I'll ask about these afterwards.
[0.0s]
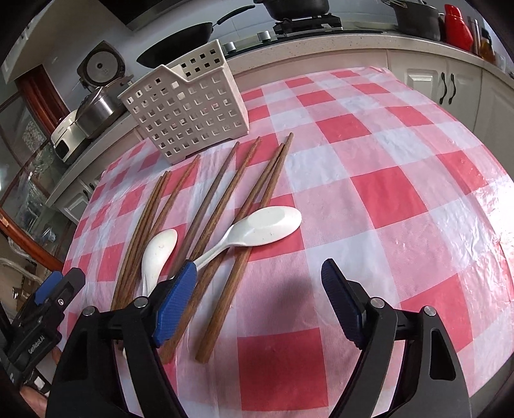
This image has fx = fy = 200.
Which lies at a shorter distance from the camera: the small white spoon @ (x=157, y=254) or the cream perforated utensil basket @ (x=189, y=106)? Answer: small white spoon
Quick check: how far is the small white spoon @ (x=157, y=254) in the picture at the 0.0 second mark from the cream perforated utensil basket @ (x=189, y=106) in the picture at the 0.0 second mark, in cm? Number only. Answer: 19.0
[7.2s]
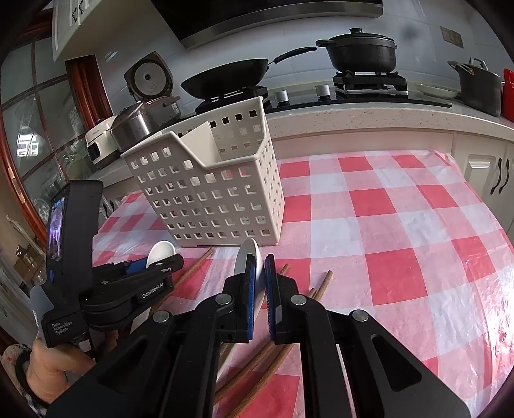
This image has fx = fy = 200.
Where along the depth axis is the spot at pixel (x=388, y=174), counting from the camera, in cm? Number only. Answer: 26.8
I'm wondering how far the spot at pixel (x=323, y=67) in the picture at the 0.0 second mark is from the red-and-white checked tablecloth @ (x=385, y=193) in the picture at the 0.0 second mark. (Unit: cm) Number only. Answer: 40.6
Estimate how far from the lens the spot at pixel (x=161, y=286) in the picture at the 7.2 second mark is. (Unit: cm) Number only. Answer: 13.8
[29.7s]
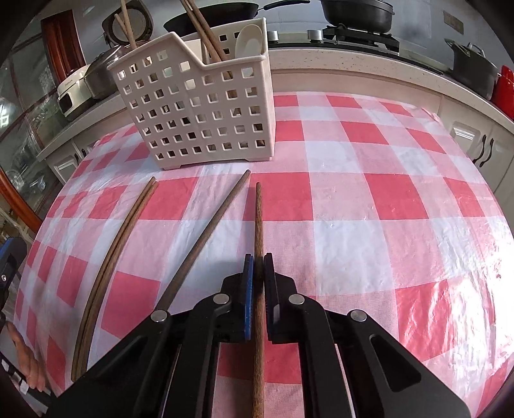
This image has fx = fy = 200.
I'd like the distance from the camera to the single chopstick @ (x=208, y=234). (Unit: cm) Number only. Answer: 15.3
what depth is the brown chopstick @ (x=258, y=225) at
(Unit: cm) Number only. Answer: 14.9
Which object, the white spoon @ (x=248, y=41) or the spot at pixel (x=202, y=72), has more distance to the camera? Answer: white spoon @ (x=248, y=41)
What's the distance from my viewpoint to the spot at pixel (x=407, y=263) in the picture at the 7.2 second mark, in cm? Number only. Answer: 14.8
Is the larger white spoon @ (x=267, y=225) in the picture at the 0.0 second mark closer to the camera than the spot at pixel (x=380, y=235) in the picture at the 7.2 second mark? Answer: Yes
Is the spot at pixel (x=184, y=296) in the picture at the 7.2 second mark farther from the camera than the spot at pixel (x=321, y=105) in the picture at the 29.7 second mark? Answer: No
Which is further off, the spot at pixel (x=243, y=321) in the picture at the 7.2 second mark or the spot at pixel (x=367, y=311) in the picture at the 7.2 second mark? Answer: spot at pixel (x=367, y=311) in the picture at the 7.2 second mark
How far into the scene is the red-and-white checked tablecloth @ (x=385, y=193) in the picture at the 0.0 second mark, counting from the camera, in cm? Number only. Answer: 14.5
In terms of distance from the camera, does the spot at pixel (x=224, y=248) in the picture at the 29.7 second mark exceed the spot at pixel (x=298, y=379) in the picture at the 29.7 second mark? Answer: Yes
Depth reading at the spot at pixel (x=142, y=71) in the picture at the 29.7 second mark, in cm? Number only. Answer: 12.2
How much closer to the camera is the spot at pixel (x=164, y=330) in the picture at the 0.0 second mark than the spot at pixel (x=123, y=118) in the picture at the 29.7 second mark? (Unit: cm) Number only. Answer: 32.5
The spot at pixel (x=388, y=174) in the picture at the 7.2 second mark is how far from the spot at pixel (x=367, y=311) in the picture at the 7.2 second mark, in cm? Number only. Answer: 23.4
